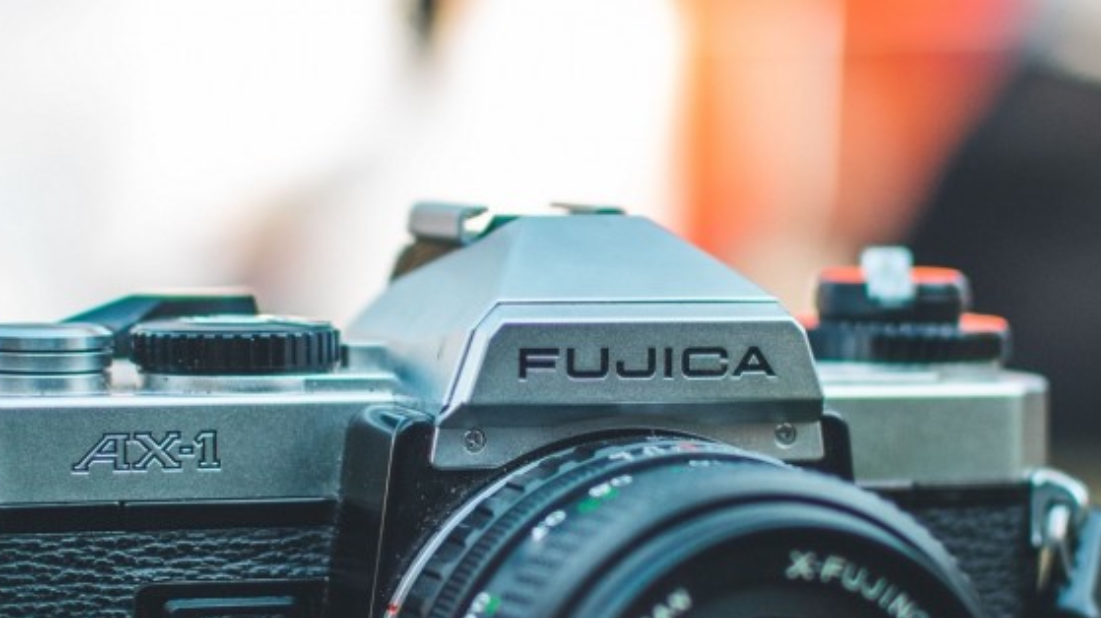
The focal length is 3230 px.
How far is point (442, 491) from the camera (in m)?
0.358
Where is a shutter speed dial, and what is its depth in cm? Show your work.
Location: (235, 345)
Edges: (132, 347), (339, 345)
Apparent span = √((339 - 132)² + (347 - 345)²) = 207 px
True span ≈ 2.4 cm
Distance = focal length × true span / apparent span = 3230 × 2.4 / 207 = 37.4 cm
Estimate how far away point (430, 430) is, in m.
0.357
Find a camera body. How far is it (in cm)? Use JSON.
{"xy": [485, 609], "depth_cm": 33.7}
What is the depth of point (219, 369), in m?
0.367
